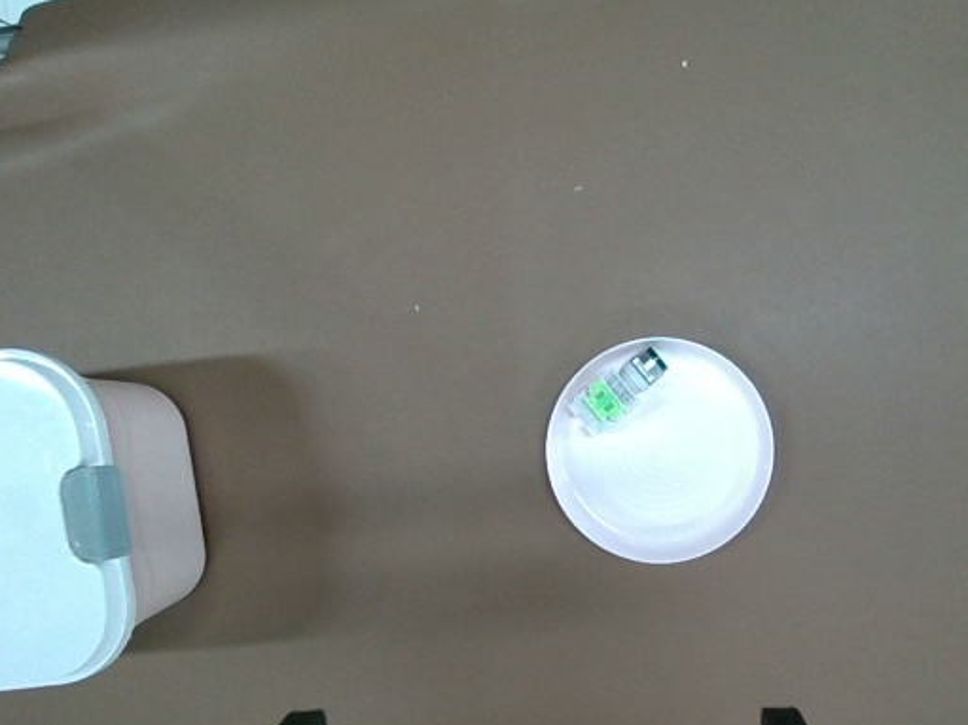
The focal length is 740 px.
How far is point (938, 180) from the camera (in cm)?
57.5
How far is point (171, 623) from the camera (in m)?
0.668
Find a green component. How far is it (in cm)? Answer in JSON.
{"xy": [610, 400], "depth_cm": 58.4}
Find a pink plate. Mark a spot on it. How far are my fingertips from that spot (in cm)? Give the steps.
Where the fingertips would meet: pixel (544, 720), depth ≈ 16.4 cm
Pink plate: pixel (677, 510), depth ≈ 61.4 cm
Ahead = object depth - fingertip depth = 61.4 - 16.4 = 45.0 cm
Right of the fingertips ≈ 8.1 cm
Down from the fingertips ≈ -1.2 cm
Straight-line distance = √(ahead² + right² + down²) = √(45.0² + 8.1² + (-1.2)²) = 45.7 cm
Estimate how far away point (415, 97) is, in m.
0.604
